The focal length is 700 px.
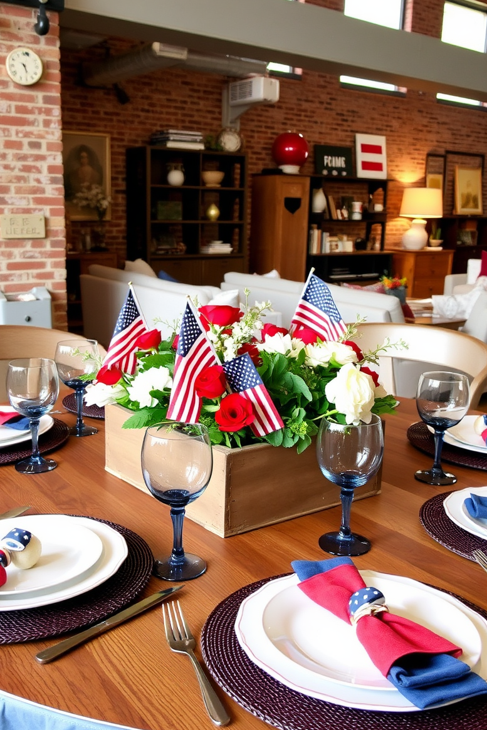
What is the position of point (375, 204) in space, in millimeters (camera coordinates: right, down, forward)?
(1675, -2044, 8781)

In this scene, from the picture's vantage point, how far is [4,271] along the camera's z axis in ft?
13.0

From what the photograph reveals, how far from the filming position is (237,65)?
679cm

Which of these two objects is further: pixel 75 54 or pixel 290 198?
pixel 290 198

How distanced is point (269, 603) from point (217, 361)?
385 mm

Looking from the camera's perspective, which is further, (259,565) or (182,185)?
(182,185)

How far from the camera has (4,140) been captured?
3.82 meters

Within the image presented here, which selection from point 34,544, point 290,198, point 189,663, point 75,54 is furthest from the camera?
point 290,198

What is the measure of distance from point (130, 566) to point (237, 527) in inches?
7.8

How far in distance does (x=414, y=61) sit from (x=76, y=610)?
615 cm

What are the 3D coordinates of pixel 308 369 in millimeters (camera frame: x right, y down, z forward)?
(109, 7, 1173)

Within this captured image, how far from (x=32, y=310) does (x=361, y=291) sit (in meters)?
2.06

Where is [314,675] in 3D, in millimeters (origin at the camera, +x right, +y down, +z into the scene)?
(74, 324, 746)

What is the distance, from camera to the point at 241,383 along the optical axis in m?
1.10

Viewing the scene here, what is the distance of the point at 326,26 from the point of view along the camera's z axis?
5325 mm

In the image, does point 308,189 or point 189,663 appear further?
point 308,189

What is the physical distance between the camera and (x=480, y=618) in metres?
0.86

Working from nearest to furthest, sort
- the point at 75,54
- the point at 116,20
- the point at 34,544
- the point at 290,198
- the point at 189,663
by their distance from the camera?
the point at 189,663
the point at 34,544
the point at 116,20
the point at 75,54
the point at 290,198

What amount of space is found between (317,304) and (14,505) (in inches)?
27.0

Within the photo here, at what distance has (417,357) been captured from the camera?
2.20 m

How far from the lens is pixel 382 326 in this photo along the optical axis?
2321mm

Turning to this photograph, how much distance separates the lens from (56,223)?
408cm

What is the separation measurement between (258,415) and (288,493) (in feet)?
0.53
